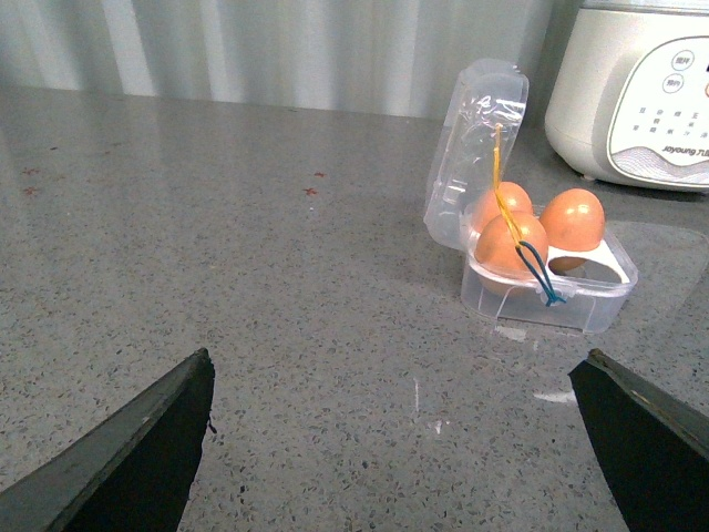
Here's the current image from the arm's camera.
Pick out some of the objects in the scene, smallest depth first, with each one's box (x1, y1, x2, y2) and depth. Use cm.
yellow and blue string: [493, 124, 566, 307], 25.8 cm
brown egg: [474, 212, 548, 279], 26.5 cm
clear plastic egg carton: [424, 59, 638, 332], 28.8 cm
brown egg: [540, 188, 605, 272], 29.0 cm
brown egg: [472, 182, 533, 233], 29.3 cm

